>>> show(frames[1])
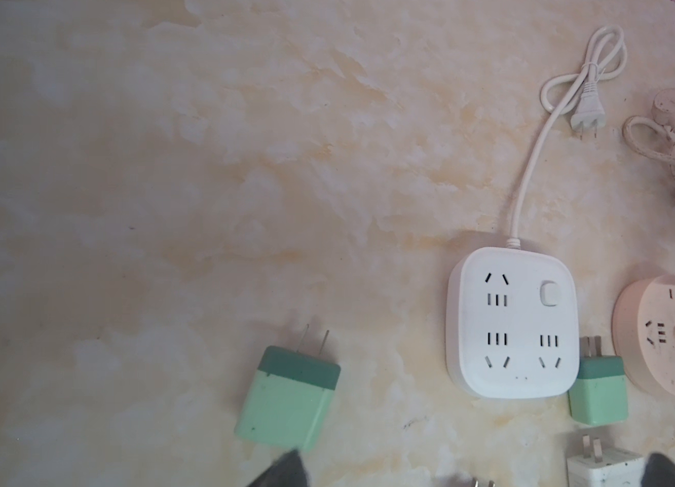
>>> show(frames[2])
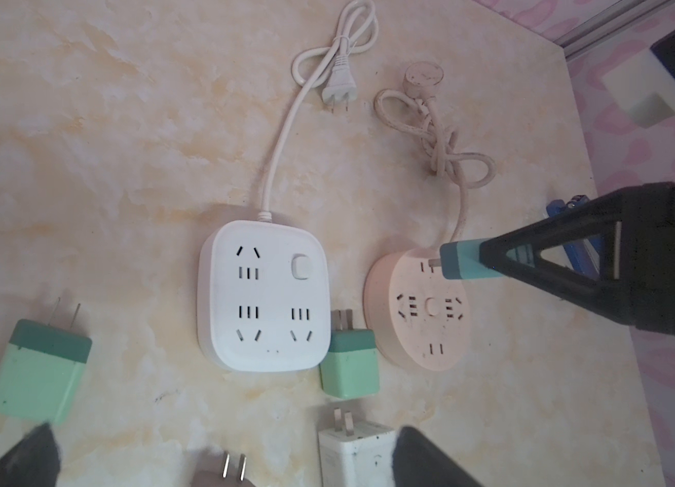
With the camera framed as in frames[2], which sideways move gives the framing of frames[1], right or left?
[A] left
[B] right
[A]
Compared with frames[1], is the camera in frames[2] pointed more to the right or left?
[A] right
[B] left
[A]
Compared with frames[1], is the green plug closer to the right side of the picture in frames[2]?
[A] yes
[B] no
[B]
